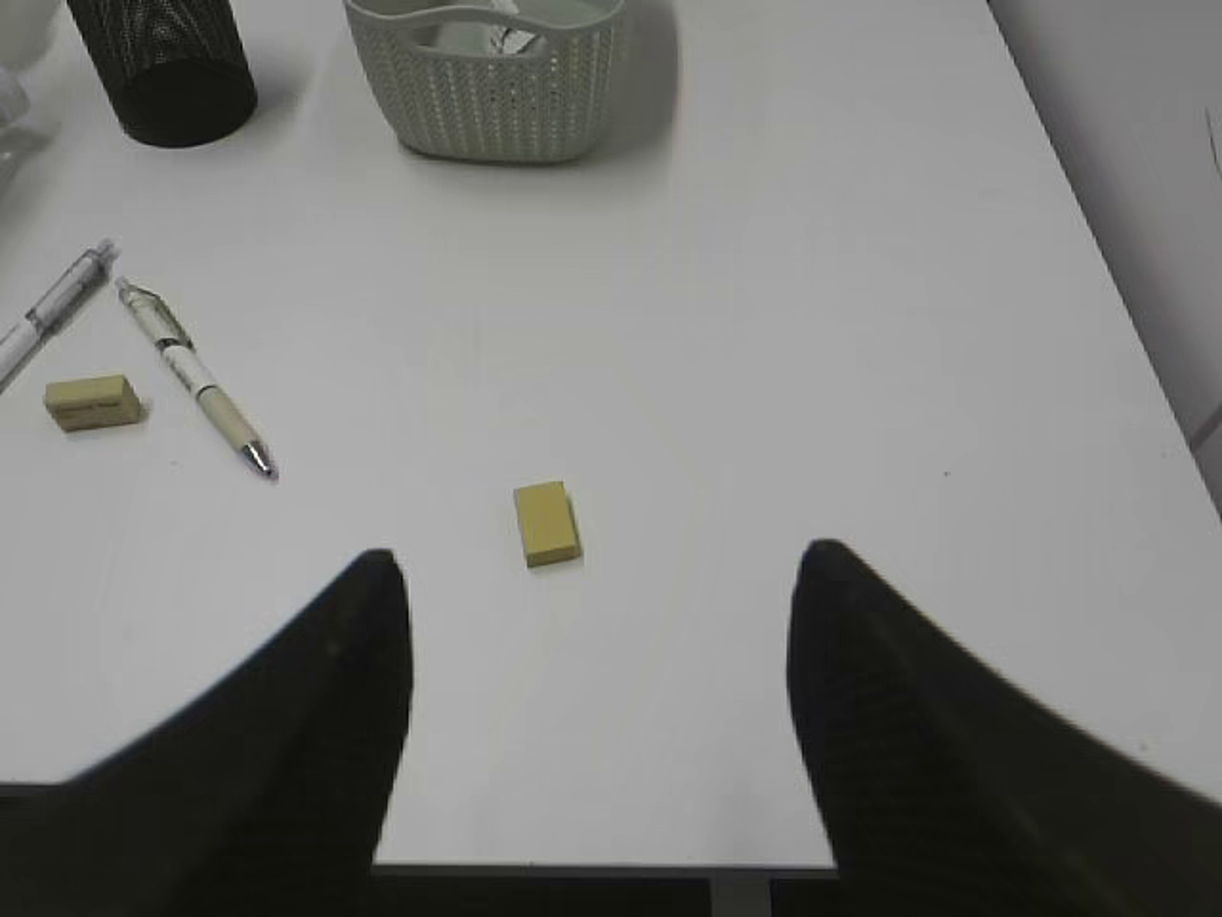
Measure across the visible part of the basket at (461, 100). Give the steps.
Real size ≈ 13.1 cm
Opposite edges: (369, 82), (619, 82)
Size in pixels = 619 - 369 = 250 px
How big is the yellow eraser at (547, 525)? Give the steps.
Real size ≈ 3.2 cm
Opposite edges: (539, 486), (555, 563)
Size in pixels = sqrt((555 - 539)^2 + (563 - 486)^2) = 79 px
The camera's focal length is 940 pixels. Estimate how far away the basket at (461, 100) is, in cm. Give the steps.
Depth = focal length * real size / size in pixels = 940 * 13.1 / 250 = 49.3 cm
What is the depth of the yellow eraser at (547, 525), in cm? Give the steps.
Depth = focal length * real size / size in pixels = 940 * 3.2 / 79 = 38.1 cm
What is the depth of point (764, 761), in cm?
33.0
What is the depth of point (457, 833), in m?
0.314
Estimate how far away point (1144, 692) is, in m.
0.349
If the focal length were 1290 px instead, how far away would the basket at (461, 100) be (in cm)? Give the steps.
Depth = focal length * real size / size in pixels = 1290 * 13.1 / 250 = 67.6 cm
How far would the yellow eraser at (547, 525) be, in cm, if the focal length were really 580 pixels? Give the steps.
Depth = focal length * real size / size in pixels = 580 * 3.2 / 79 = 23.5 cm
